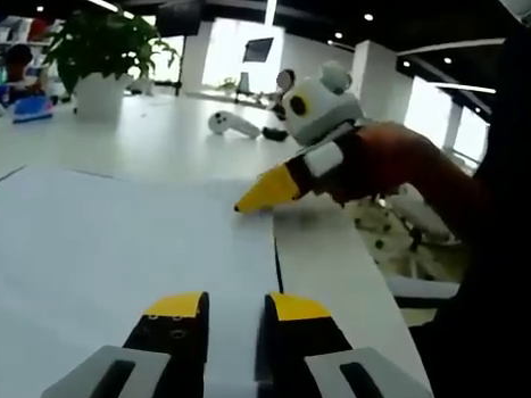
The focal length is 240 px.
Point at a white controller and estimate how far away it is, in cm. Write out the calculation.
Location: (223, 121)
Edges: (208, 120), (256, 127)
Apparent size = √((256 − 208)² + (127 − 120)²) = 49 px
Real size ≈ 11.8 cm
Distance = focal length × real size / apparent size = 240 × 11.8 / 49 = 57.8 cm
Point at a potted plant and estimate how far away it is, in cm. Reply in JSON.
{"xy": [97, 49], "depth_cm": 43.0}
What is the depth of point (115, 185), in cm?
23.3
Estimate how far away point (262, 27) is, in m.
4.255
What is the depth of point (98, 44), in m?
0.424
